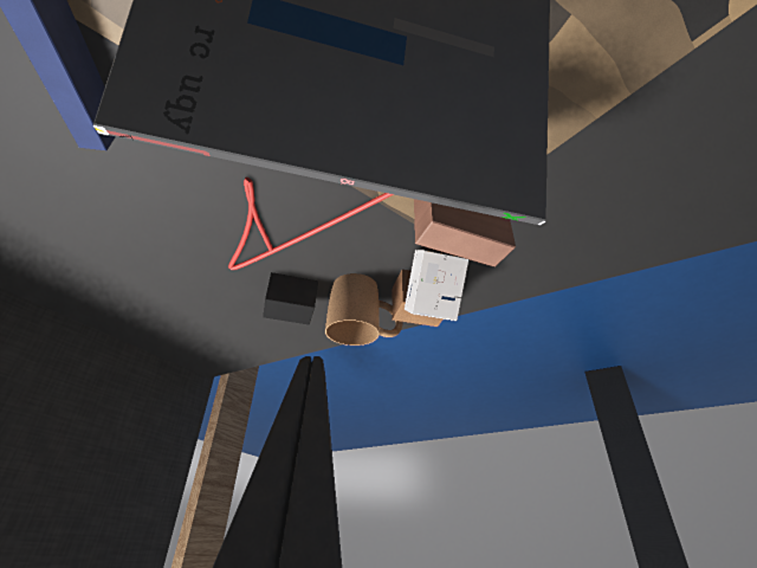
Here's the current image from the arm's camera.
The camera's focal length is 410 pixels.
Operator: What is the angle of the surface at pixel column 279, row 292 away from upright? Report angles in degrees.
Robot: 0°
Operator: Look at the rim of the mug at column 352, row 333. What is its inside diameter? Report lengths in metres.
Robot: 0.068 metres
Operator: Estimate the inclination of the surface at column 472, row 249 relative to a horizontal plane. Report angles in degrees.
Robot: 0°
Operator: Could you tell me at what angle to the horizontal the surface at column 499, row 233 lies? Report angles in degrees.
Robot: 90°
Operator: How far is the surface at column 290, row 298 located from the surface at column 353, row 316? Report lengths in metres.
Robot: 0.093 metres
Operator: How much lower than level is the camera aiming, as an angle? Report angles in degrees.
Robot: 35°
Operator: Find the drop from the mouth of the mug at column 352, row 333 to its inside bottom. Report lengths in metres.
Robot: 0.070 metres
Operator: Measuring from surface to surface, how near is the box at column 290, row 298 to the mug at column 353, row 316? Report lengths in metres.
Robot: 0.018 metres
